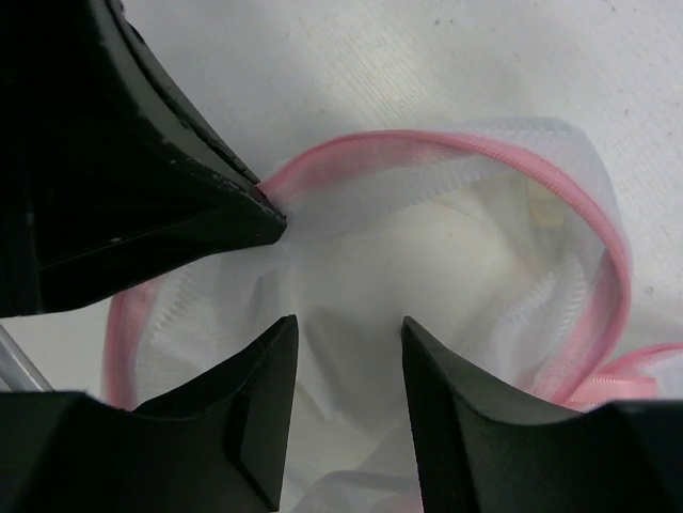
From the viewpoint of this photo, the surface at 344,469 is 213 mm away.
A string stretched from the surface at 344,469 to the surface at 513,51 would measure 217 mm.
Behind the surface at 485,383, at a greater camera distance, sits the surface at 376,283, by 115 mm.
Looking through the camera, the surface at 427,83 is about 196 mm away.
The camera is separated from the surface at 513,51 by 189 mm.
